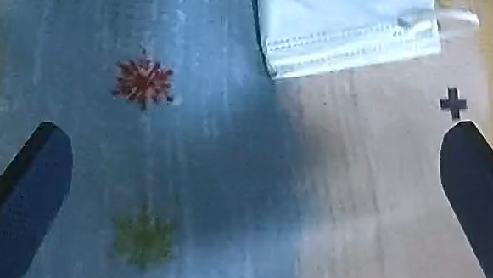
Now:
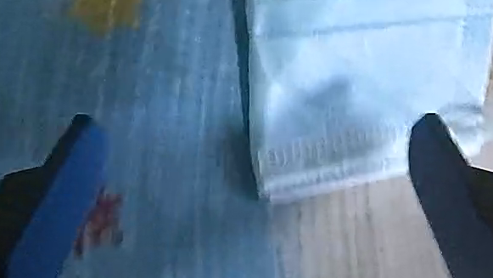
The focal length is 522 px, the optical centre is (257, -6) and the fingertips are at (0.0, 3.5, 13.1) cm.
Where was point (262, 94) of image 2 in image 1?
[266, 0]
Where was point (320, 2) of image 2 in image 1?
out of view
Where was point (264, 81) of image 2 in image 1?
out of view
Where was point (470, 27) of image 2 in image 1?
out of view
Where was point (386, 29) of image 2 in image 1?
out of view
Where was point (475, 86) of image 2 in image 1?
out of view
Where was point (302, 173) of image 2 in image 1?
[299, 57]
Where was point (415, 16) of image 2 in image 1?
out of view
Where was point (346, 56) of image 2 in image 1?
out of view
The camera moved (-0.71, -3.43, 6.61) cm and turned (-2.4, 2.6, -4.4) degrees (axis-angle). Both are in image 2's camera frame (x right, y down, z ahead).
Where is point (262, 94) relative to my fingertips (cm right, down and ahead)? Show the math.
Same point in image 1: (266, 0)
Lens distortion: small
Corrected for the turn = (266, 0) rotated by (2.4, -2.6, 4.4) degrees = (243, -22)
Disparity in y = -22 − 94 = -116 px
Pixels from centre = -22 − (-6) = -16 px
Depth = (focal length × move down − pixels from centre × move ahead) ÷ disparity = (522 × (-3.43) − (-16) × 6.61) ÷ (-116) = (-1790.46 − (-105.76)) ÷ (-116) = -1684.7 ÷ (-116) = 14.5 cm
Right of the camera = (x − centre x) × depth ÷ focal length = (262 − 257) × 14.5 ÷ 522 = 0.1 cm
Down from the camera = (y − centre y) × depth ÷ focal length = (94 − (-6)) × 14.5 ÷ 522 = 2.8 cm
From the fingertips = (right, down, depth) − fingertips = (0.1, 2.8, 14.5) − (0.0, 3.5, 13.1) = (0.1, -0.7, 1.4) cm
Between the fingers? no
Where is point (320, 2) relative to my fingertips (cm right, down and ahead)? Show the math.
Same point in image 1: out of view, so can't triangulate
Depth by eye ≈ 14.4 cm
Right of the camera = (x − centre x) × depth ÷ focal length = (320 − 257) × 14.4 ÷ 522 = 1.7 cm
Down from the camera = (y − centre y) × depth ÷ focal length = (2 − (-6)) × 14.4 ÷ 522 = 0.2 cm
From the fingertips = (right, down, depth) − fingertips = (1.7, 0.2, 14.4) − (0.0, 3.5, 13.1) = (1.7, -3.3, 1.3) cm
Between the fingers? no
